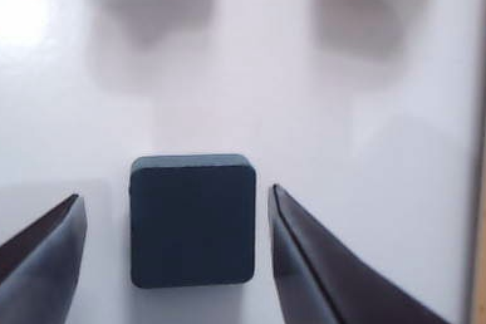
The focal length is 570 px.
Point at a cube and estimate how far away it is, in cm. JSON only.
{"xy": [191, 220], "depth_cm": 15.1}
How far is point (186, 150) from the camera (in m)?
0.164
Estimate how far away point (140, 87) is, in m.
0.161
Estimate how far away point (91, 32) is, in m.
0.158
